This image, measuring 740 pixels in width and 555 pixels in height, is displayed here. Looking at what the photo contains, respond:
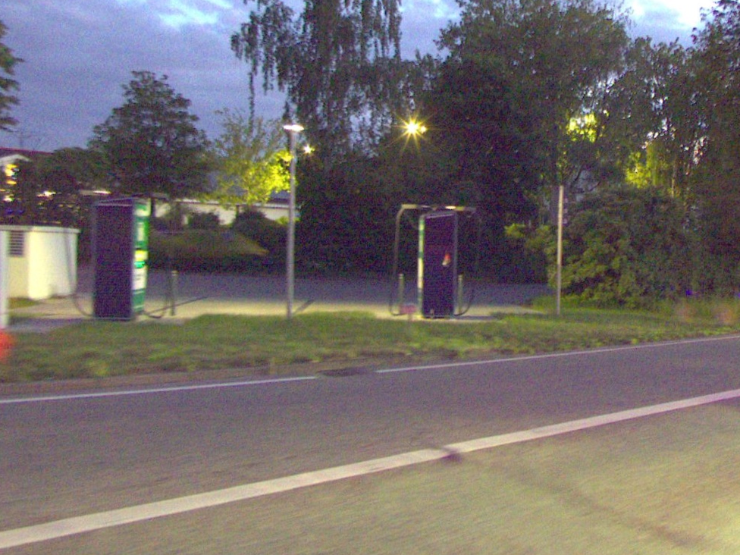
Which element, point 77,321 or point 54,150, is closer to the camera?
point 77,321

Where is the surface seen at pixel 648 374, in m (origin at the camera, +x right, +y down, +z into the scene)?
(3.64, 1.23, 9.49)

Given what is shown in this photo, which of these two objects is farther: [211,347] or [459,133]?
[459,133]

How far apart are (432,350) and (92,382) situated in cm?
464

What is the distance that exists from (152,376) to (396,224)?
961 inches

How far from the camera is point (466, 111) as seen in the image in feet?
110

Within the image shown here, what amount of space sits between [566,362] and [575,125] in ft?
121

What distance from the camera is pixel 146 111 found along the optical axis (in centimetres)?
4450

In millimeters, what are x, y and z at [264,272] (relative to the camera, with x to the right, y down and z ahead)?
(-4327, -225, 32341)

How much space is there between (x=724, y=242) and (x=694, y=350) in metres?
13.1

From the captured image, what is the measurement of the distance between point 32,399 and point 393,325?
7253 millimetres

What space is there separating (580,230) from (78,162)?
2368 centimetres

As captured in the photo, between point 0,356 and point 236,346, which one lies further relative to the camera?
point 236,346

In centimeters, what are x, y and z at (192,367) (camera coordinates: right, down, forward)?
(-211, 104, 946)

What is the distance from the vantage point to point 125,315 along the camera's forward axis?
47.6 feet

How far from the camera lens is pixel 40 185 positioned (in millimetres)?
35537

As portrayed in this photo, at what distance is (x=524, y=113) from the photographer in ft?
118

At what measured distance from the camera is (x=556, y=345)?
12256mm

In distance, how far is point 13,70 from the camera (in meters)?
21.9

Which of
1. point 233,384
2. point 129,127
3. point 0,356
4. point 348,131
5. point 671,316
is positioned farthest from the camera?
point 129,127

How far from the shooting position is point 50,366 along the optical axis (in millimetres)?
9407

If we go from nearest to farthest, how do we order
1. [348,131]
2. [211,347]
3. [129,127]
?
[211,347]
[348,131]
[129,127]

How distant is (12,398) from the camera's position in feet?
26.8
